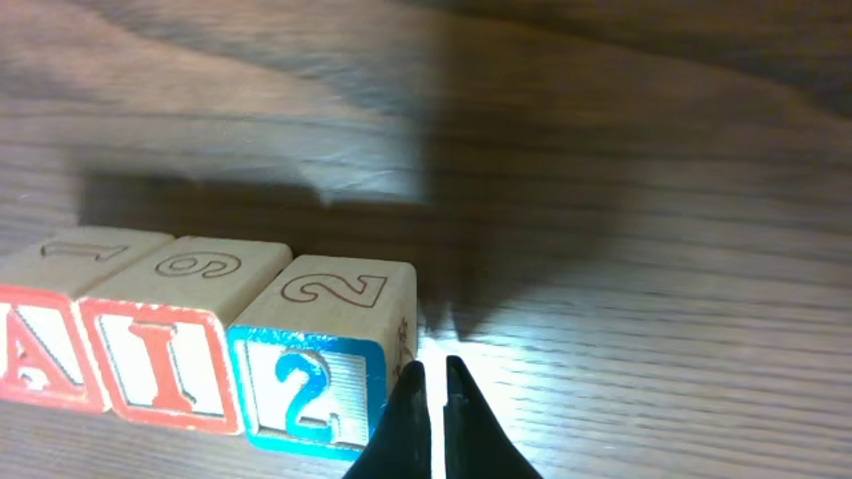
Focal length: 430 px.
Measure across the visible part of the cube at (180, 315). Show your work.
Real size: about 4.2 cm
Edges: (166, 425), (191, 237)
Apparent size = sqrt((191 - 166)^2 + (425 - 237)^2) = 190 px
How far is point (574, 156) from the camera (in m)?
0.085
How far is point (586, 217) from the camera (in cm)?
8.9
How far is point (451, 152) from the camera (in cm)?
8.9
